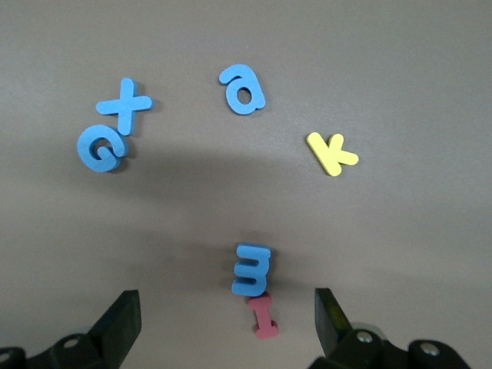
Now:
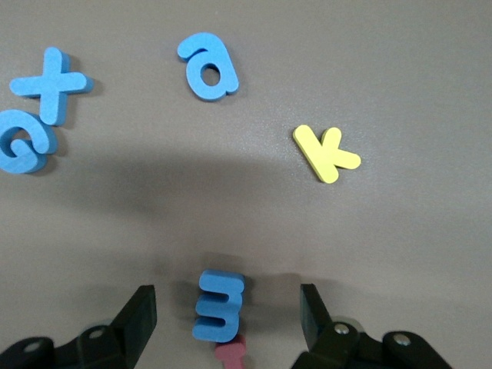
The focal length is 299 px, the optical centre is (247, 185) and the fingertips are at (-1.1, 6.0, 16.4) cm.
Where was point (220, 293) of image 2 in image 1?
[252, 259]
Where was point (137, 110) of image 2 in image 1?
[188, 122]
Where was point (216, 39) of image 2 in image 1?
[248, 69]
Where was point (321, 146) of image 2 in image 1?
[328, 148]
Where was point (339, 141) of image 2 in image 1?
[342, 144]
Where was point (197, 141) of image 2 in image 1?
[233, 145]
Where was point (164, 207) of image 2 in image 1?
[209, 195]
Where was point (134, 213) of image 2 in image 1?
[186, 200]
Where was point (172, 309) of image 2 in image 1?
[216, 271]
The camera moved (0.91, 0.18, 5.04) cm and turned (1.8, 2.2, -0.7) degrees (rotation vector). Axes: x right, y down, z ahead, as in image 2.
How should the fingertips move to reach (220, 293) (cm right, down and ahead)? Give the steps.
Match in image 1: (252, 259)
Lens distortion: small
Without the rotation = (252, 259) rotated by (-1.8, -2.2, 0.7) degrees = (240, 269)
Shift in y = 269 - 293 = -24 px
Pixels from centre = 269 - 185 = 84 px
Depth = (focal length × move down - pixels from centre × move ahead) / shift = (299 × 0.18 - 84 × 5.04) / (-24) = (53.82 - 423.36) / (-24) = -369.54 / (-24) = 15.4 cm
Right of the camera = (x - centre x) × depth / focal length = (220 - 247) × 15.4 / 299 = -1.4 cm
Down from the camera = (y - centre y) × depth / focal length = (293 - 185) × 15.4 / 299 = 5.6 cm
From the fingertips = (right, down, depth) - fingertips = (-1.4, 5.6, 15.4) - (-1.1, 6.0, 16.4) = (-0.3, -0.4, -1.0) cm
Between the fingers? yes
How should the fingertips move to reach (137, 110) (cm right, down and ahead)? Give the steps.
Match in image 1: (188, 122)
Lens distortion: small
Without the rotation = (188, 122) rotated by (-1.8, -2.2, 0.7) degrees = (177, 130)
Shift in x = 177 - 137 = 40 px
Pixels from centre = 177 - 247 = -70 px
Depth = (focal length × move right - pixels from centre × move ahead) / shift = (299 × 0.91 - (-70) × 5.04) / 40 = (272.09 - (-352.8)) / 40 = 624.89 / 40 = 15.6 cm
Right of the camera = (x - centre x) × depth / focal length = (137 - 247) × 15.6 / 299 = -5.7 cm
Down from the camera = (y - centre y) × depth / focal length = (110 - 185) × 15.6 / 299 = -3.9 cm
From the fingertips = (right, down, depth) - fingertips = (-5.7, -3.9, 15.6) - (-1.1, 6.0, 16.4) = (-4.6, -9.9, -0.8) cm
Between the fingers? no
